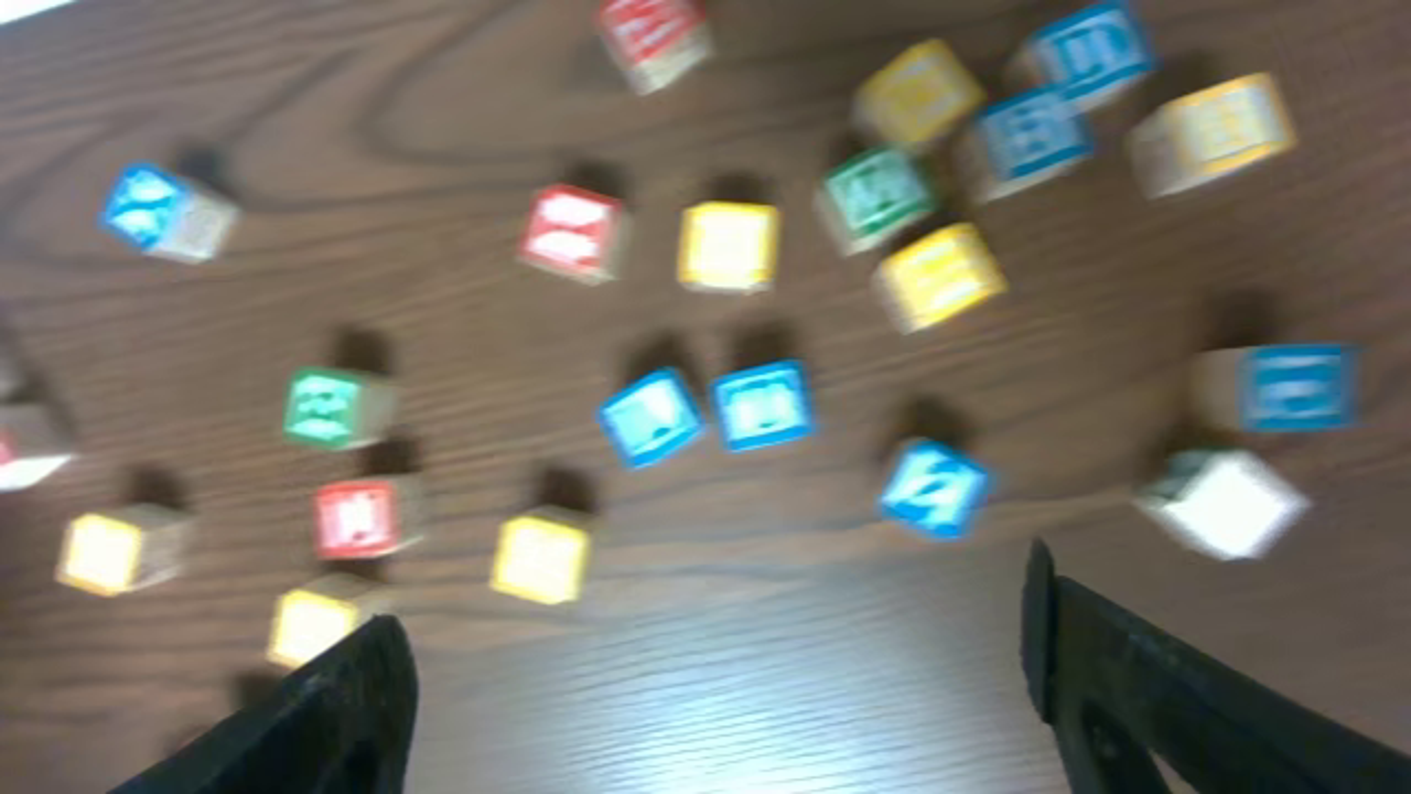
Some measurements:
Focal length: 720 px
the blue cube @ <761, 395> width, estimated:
3.5 cm.
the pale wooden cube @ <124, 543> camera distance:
31.2 cm.
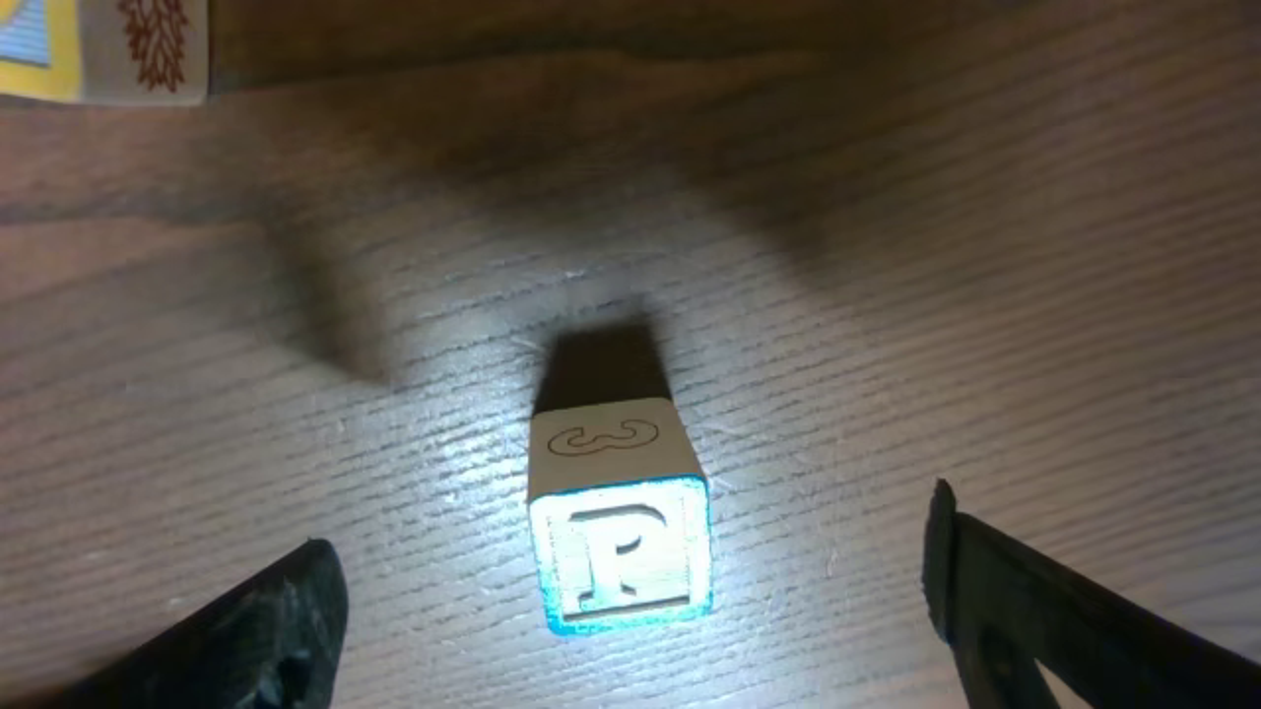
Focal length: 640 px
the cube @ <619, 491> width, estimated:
3.0 cm.
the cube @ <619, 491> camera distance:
10.5 cm.
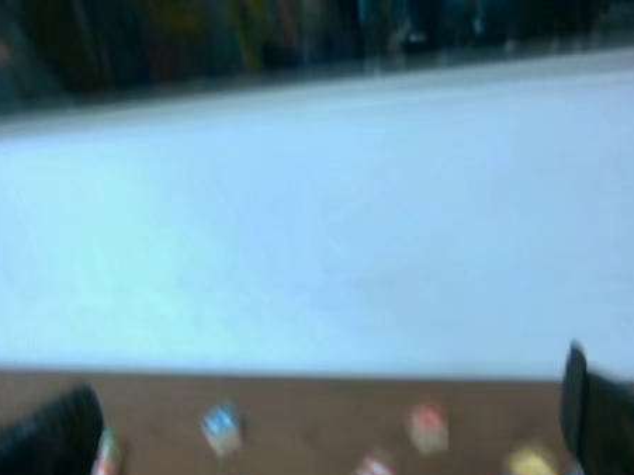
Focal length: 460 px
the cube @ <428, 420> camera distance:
50.8 cm.
